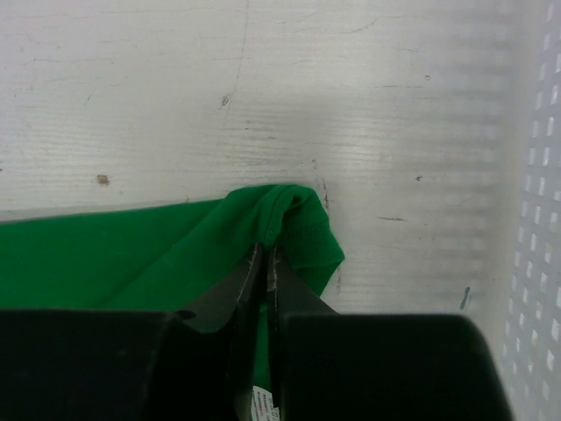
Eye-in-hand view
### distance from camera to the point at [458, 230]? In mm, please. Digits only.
163

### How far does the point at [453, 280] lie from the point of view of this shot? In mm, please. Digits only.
167

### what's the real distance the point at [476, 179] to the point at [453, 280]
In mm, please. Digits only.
50

